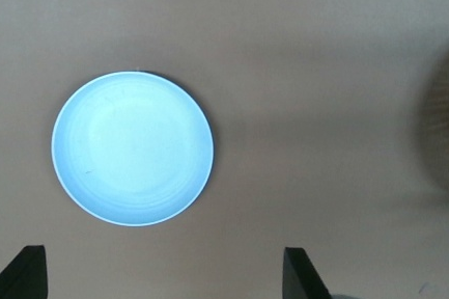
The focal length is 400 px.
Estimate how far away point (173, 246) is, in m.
0.556
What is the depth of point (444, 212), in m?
0.546
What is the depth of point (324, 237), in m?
0.554
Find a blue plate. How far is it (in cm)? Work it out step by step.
Position in the image: (132, 147)
Opposite edges: (52, 148), (213, 148)
Span in the image = 213 - 52 = 161 px
Actual span ≈ 20.2 cm
Distance = focal length * actual span / span in the image = 400 * 20.2 / 161 = 50.2 cm
